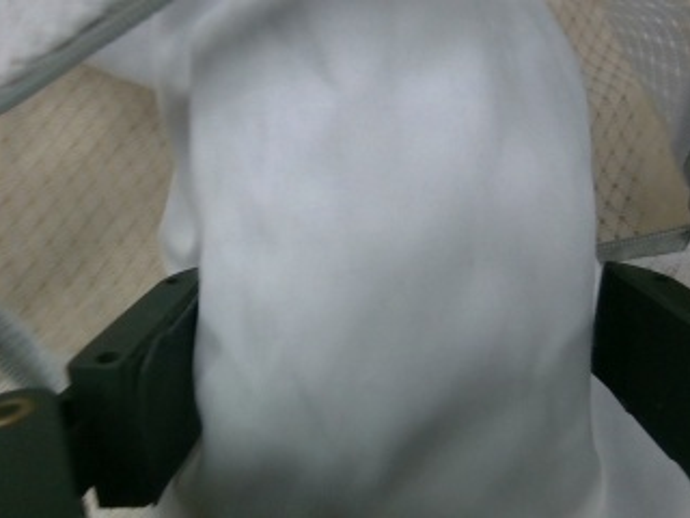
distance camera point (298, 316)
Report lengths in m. 0.065
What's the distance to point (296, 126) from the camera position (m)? 0.071
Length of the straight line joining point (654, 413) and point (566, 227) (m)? 0.032
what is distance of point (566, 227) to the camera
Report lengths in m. 0.073
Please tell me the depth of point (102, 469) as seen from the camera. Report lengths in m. 0.062
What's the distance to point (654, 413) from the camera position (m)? 0.071
